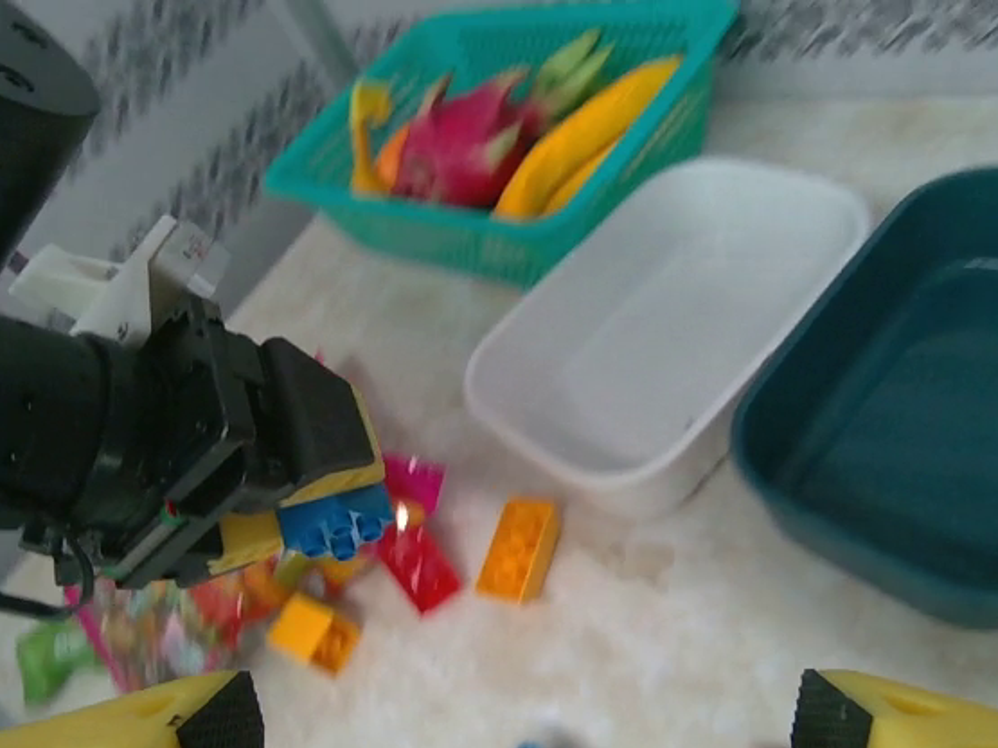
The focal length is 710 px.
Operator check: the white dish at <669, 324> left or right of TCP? Right
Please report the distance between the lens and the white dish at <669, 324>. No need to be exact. 49 centimeters
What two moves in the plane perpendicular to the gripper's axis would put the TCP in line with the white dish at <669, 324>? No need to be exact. Right by 10 centimeters / down by 7 centimeters
